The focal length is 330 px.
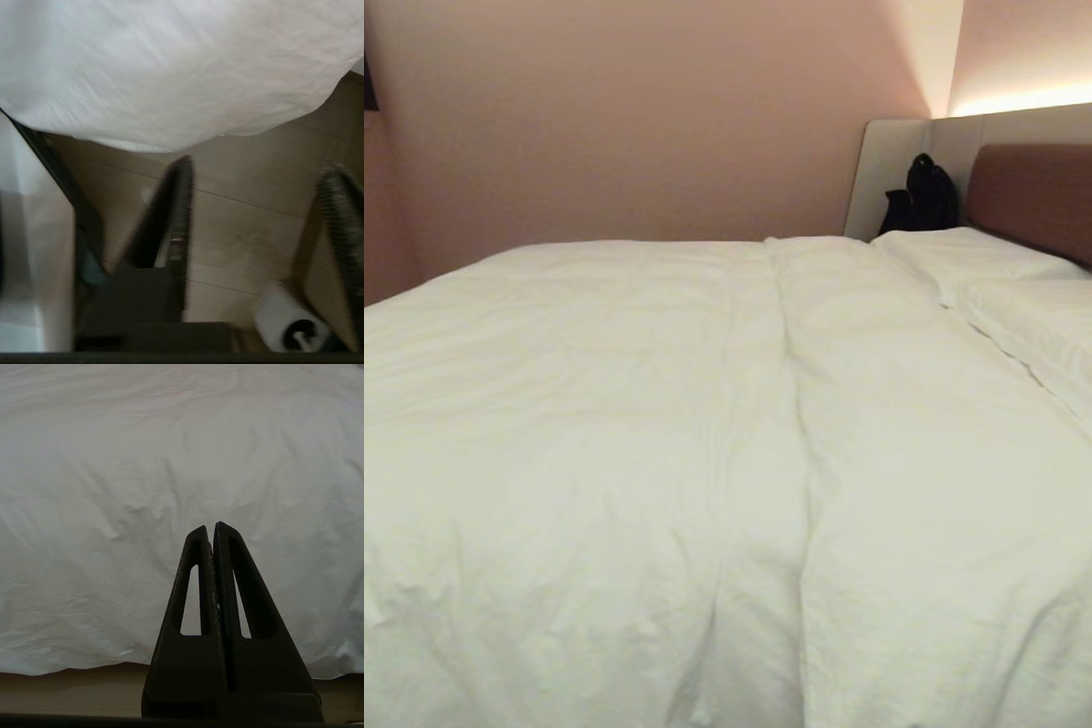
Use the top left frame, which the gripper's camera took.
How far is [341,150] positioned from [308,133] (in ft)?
0.310

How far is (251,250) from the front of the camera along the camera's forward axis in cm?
74.8

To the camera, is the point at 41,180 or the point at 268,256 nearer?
the point at 41,180

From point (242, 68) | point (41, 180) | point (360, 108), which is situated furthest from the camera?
point (360, 108)

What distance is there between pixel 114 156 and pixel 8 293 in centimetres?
31.3

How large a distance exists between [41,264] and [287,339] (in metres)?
0.506

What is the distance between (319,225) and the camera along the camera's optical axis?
0.728 meters

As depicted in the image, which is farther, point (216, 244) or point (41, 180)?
point (216, 244)

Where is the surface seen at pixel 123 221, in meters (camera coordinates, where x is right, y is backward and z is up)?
(-0.122, -0.740, -0.086)

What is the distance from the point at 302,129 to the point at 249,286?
15.41 inches

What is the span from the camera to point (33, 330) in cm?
52.1

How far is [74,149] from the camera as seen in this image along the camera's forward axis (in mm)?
710

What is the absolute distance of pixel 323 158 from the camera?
70.7 cm

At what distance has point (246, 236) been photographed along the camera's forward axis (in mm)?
742

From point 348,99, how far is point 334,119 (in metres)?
0.055

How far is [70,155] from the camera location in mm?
717

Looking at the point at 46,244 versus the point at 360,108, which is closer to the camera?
the point at 46,244

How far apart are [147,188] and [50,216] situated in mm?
273

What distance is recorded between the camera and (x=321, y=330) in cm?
62.9

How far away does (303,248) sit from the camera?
2.420ft

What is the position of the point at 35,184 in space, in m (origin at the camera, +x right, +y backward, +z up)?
(-0.189, -0.464, -0.004)

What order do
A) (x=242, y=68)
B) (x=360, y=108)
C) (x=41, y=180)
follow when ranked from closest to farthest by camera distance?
(x=242, y=68) → (x=41, y=180) → (x=360, y=108)

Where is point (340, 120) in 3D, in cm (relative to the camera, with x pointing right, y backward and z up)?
(36.1, -69.0, 14.1)
